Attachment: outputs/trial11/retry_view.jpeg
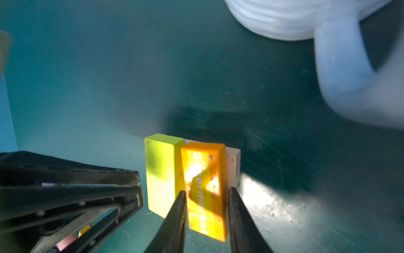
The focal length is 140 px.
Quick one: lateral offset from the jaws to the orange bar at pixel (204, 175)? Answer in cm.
Right 0.2 cm
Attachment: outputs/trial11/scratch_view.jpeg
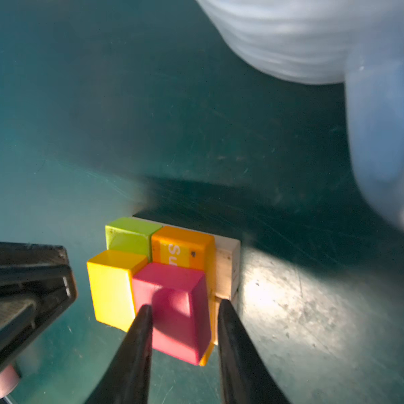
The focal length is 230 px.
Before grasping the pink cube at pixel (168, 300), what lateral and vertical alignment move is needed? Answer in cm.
Left 0.3 cm, up 0.9 cm
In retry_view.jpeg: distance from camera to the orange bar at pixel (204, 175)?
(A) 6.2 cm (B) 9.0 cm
(B)
